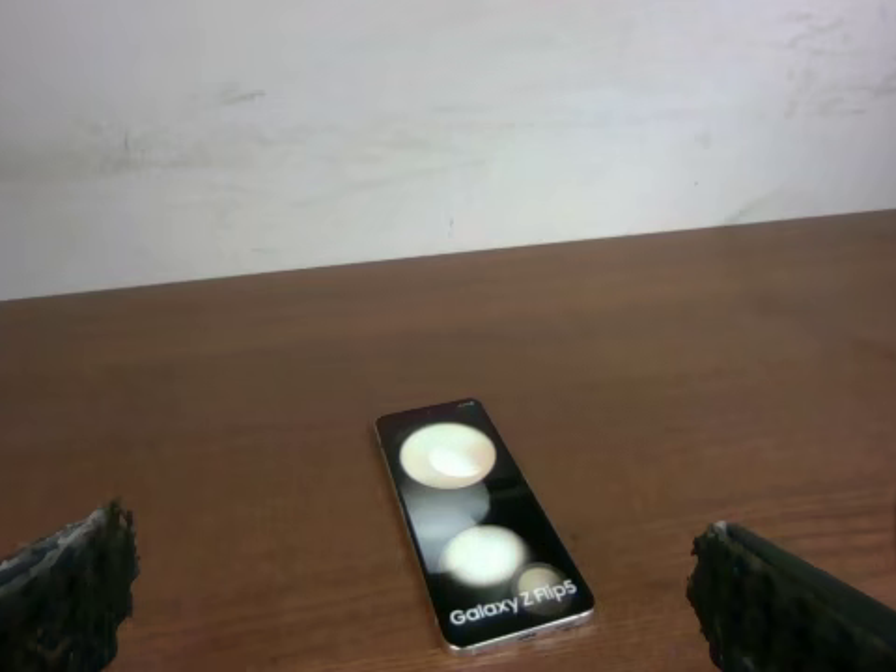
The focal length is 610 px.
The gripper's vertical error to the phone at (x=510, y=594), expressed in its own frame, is 0.153 m down.
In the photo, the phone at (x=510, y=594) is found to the right of the gripper.
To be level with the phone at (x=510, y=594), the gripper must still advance 0.124 m.
